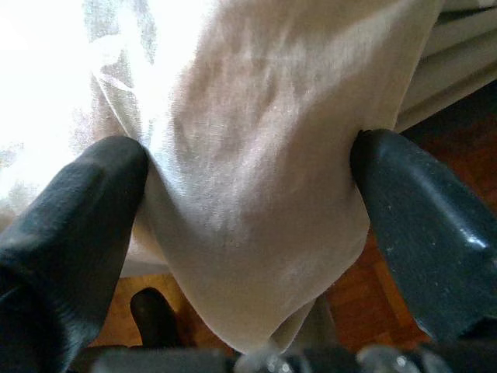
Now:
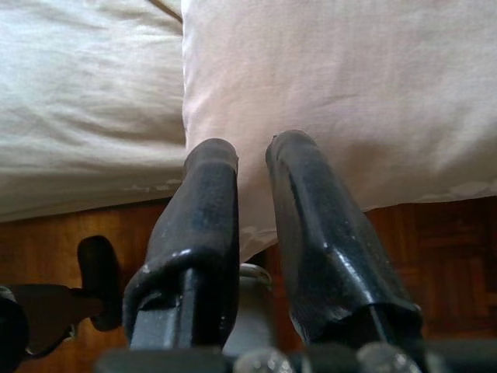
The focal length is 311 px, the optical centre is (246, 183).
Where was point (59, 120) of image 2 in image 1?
hidden
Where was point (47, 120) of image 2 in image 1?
hidden
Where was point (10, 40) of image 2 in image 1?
out of view
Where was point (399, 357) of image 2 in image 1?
on the gripper
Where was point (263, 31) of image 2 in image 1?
out of view
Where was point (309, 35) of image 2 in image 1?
out of view
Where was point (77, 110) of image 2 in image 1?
hidden
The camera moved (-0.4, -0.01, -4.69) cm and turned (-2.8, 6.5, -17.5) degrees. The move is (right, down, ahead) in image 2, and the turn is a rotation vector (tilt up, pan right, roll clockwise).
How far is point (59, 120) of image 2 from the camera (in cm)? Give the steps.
Match in image 1: hidden, so can't triangulate
Depth by eye ≈ 26.3 cm
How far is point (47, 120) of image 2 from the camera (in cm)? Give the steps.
Match in image 1: hidden, so can't triangulate
Depth by eye ≈ 26.3 cm
